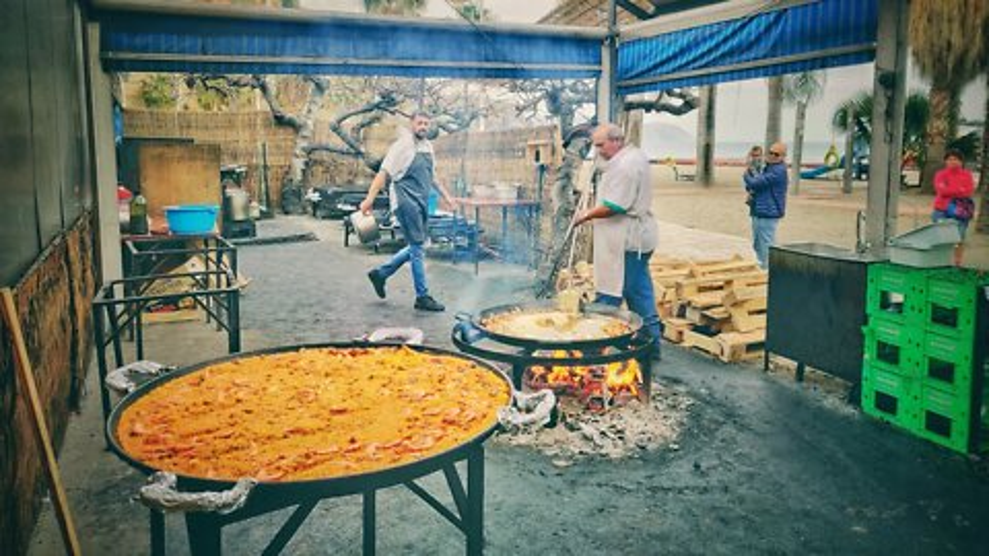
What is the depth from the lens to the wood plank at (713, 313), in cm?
795.7
